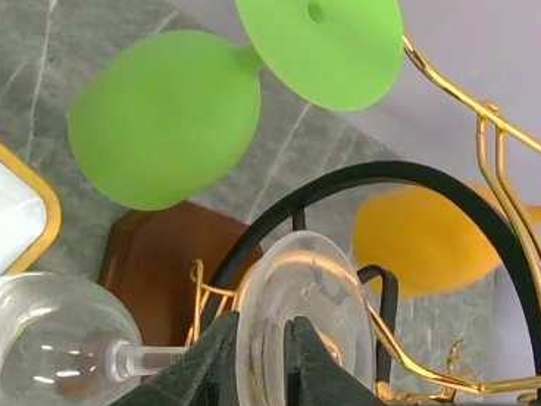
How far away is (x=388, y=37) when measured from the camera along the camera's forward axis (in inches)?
8.66

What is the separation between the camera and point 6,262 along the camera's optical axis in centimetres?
26.0

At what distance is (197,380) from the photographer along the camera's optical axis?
0.093 meters

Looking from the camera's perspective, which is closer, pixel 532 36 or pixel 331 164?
pixel 532 36

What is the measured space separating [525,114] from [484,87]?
0.169 feet

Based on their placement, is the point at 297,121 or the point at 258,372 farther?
the point at 297,121

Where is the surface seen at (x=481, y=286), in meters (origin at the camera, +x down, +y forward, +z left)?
(0.099, 0.679, -0.253)

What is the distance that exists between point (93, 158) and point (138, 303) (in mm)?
127

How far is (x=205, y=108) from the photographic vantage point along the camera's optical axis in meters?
0.260

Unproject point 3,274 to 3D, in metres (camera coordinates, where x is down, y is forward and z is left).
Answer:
(0.032, 0.258, 0.119)

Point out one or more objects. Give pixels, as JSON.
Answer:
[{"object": "clear wine glass", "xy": [263, 333]}, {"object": "orange glass", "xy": [437, 239]}, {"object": "gold wire wine glass rack", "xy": [525, 244]}, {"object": "green glass", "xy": [168, 112]}]

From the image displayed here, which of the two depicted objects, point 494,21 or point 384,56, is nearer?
point 384,56

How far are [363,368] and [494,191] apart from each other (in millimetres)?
123

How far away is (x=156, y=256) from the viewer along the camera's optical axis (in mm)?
410

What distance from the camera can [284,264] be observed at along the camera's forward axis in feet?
0.506

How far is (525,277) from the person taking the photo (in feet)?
0.730

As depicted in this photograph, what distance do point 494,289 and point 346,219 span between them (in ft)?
0.979

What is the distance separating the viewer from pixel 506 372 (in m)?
0.678
